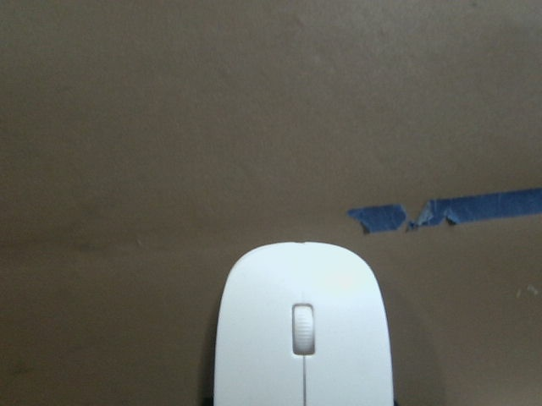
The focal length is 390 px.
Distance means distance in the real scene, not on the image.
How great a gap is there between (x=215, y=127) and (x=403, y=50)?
0.260 ft

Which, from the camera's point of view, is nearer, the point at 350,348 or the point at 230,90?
the point at 350,348

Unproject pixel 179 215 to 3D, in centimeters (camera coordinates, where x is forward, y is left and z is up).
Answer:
(15.3, 3.6, -0.4)

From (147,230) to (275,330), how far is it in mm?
63

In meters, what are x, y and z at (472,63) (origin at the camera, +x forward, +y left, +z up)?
(0.154, -0.078, 0.056)

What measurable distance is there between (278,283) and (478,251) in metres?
0.080

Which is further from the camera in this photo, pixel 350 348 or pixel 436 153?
pixel 436 153

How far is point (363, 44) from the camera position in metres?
0.154

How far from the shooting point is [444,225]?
0.498ft

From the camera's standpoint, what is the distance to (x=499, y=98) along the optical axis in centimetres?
15.3

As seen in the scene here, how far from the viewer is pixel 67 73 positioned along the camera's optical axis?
15.5cm

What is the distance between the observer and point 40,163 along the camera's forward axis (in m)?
0.153

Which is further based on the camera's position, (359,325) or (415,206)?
(415,206)

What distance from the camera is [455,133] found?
15.3 centimetres

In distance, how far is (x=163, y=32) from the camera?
15.5cm

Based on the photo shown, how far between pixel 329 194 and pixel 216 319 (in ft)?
0.213

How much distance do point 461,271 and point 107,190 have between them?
0.140 meters

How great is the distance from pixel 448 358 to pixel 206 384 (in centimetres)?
9.3

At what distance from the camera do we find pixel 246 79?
154mm

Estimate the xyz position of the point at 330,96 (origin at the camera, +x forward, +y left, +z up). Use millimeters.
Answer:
(154, -23, 43)

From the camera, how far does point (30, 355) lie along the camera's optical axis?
0.151 metres
